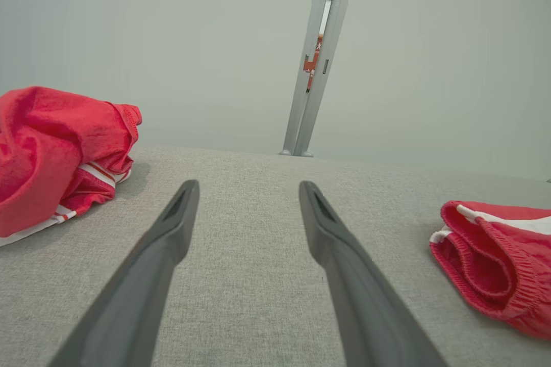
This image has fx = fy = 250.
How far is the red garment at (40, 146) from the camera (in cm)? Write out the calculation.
Real size: about 13.1 cm
Opposite edges: (24, 228), (52, 89)
Size in the image = sqrt((52 - 24)^2 + (228 - 89)^2) = 142 px
Distance = focal length * real size / size in the image = 250 * 13.1 / 142 = 23.1 cm
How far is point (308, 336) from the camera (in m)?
0.176
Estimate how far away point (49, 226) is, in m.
0.232
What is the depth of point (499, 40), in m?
0.594
